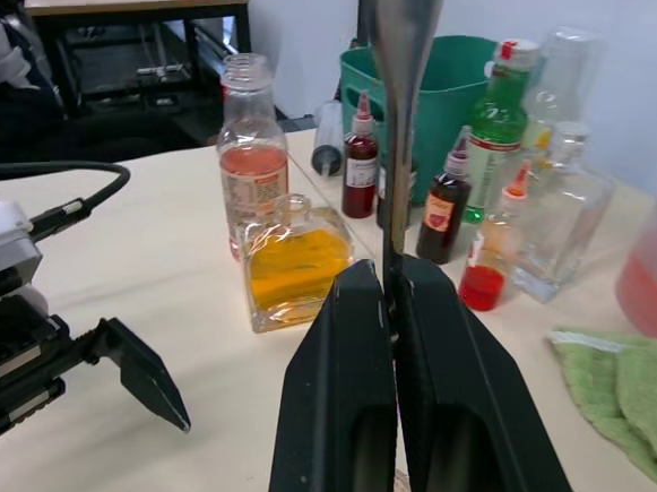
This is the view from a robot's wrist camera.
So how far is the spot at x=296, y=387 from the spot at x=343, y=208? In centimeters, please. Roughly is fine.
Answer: ~46 centimeters
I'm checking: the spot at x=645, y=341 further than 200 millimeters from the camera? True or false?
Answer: true
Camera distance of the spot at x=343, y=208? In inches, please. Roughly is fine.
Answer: ~20 inches
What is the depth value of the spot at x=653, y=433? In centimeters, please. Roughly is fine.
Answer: ~28 centimeters
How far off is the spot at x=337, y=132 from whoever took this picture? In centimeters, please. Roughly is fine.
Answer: ~63 centimeters
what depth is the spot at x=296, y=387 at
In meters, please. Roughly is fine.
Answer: ~0.07 meters
